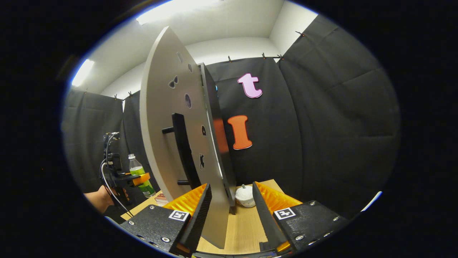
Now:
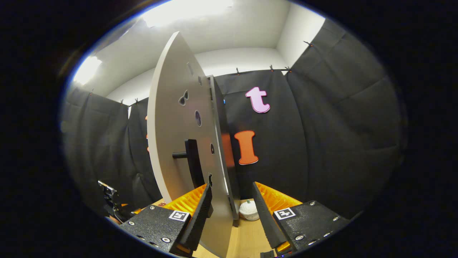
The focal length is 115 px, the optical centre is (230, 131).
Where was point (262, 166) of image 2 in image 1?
[256, 151]
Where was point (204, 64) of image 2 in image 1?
[195, 53]
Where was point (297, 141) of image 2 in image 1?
[290, 126]
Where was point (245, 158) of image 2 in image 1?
[239, 143]
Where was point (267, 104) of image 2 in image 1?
[259, 90]
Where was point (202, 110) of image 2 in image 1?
[192, 94]
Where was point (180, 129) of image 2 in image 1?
[170, 107]
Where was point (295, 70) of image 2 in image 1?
[287, 57]
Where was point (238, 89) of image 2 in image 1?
[230, 76]
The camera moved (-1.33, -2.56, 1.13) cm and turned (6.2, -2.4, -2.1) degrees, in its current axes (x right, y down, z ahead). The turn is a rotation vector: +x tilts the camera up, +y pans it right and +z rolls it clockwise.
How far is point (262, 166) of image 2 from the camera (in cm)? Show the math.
In image 1: (256, 151)
Lens distortion: too large to triangulate
Depth ≈ 72.0 cm
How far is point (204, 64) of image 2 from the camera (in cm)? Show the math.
In image 1: (195, 53)
Lens distortion: too large to triangulate
Depth ≈ 132.0 cm
